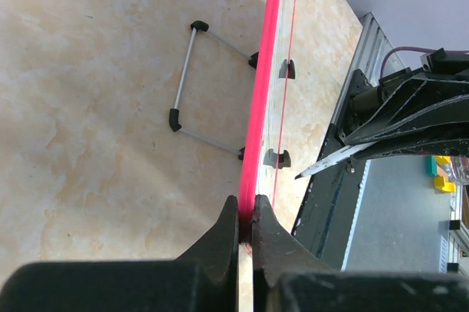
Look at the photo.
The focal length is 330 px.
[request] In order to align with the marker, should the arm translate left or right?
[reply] Hmm, right.
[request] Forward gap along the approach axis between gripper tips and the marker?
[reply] 111 millimetres in the pointing direction.
